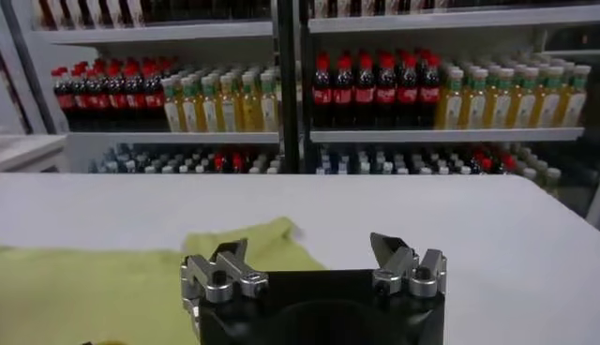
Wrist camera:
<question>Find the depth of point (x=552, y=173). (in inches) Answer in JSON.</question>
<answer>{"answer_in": 41.2}</answer>
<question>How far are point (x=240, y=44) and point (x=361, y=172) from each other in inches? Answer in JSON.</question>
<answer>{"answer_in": 28.8}</answer>
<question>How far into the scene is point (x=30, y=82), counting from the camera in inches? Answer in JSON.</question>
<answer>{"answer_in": 68.4}</answer>
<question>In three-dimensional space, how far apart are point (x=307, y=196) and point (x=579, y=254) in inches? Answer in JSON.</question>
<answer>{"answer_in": 14.9}</answer>
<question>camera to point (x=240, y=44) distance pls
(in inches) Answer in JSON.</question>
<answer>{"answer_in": 50.8}</answer>
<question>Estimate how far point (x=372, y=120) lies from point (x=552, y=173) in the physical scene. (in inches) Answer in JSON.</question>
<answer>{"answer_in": 25.0}</answer>
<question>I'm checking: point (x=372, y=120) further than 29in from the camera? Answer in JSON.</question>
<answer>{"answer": true}</answer>
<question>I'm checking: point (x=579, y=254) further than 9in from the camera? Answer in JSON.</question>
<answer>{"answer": true}</answer>
